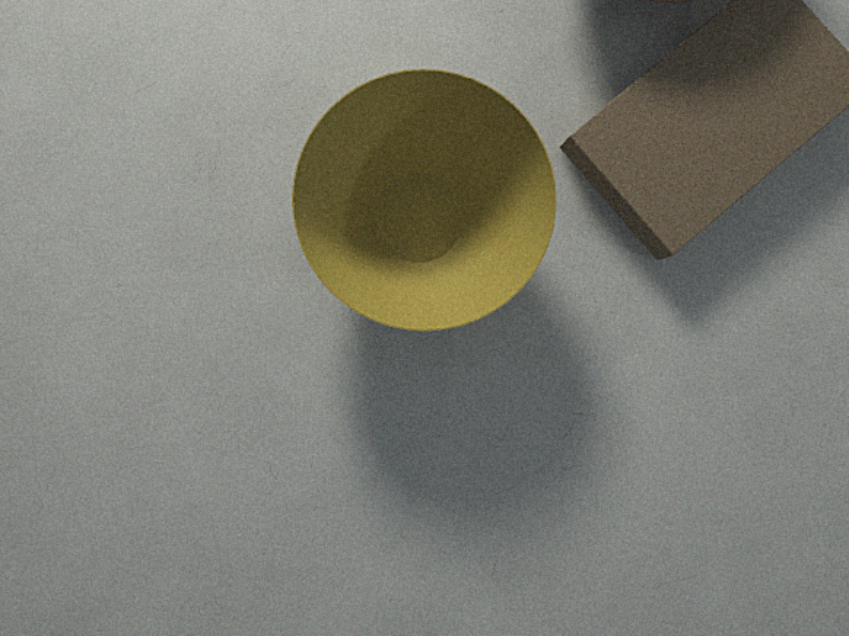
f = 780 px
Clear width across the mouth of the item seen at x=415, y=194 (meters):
0.17
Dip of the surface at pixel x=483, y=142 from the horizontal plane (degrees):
56
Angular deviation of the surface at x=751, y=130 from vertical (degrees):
90
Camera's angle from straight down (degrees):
3
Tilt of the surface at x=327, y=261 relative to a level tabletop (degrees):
62
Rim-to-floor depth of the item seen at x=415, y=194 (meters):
0.08
